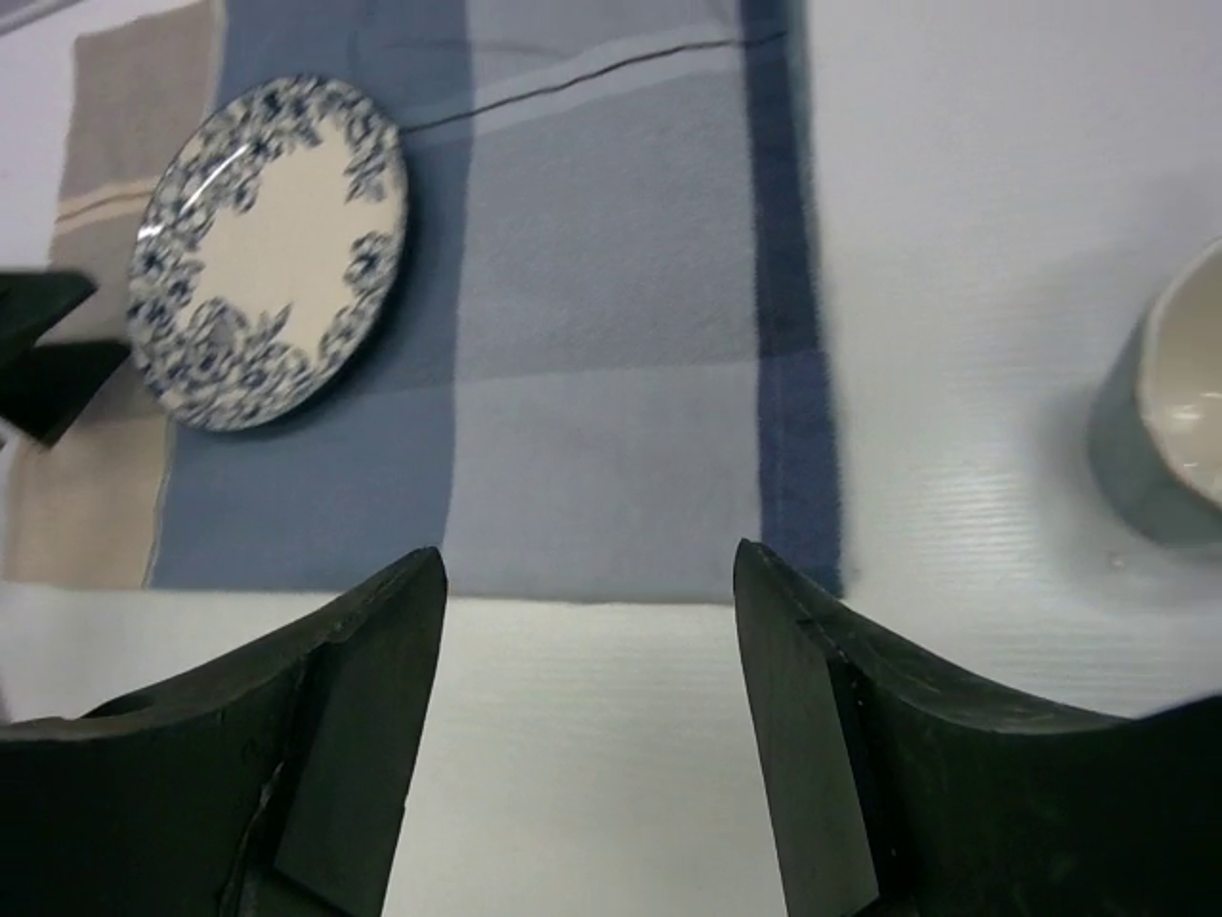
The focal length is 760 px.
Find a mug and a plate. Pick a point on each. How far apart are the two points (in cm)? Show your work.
Mug: pixel (1177, 467), depth ~ 16.7 cm
Plate: pixel (270, 239), depth ~ 44.8 cm
Gap across the image ~ 35.8 cm
Depth gap = 44.8 - 16.7 = 28.1 cm
Straight-line distance = sqrt(gap across the image**2 + depth gap**2) = sqrt(35.8**2 + 28.1**2) = 45.5 cm
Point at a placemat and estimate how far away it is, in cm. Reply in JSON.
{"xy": [587, 402], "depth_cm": 35.0}
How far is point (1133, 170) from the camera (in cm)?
28.4
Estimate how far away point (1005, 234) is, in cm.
29.7
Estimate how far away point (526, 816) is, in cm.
33.3
